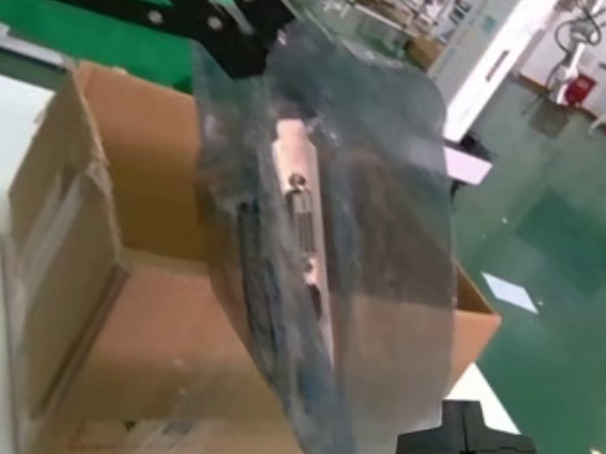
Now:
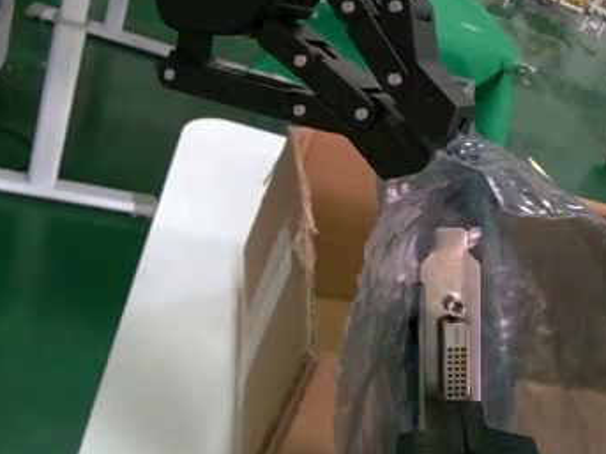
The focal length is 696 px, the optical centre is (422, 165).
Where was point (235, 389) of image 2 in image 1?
[7, 331]
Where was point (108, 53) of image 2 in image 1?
out of view
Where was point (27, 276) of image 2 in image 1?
out of view
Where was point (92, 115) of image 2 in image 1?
out of view
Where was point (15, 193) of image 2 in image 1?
out of view
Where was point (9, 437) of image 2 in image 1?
out of view
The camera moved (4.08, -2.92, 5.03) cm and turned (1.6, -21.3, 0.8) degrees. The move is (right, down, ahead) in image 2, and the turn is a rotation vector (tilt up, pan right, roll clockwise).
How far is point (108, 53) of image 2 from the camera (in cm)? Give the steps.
Match in image 1: out of view, so can't triangulate
Depth by eye ≈ 230.4 cm
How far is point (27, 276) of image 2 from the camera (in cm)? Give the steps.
Match in image 1: out of view, so can't triangulate
Depth by eye ≈ 139.9 cm
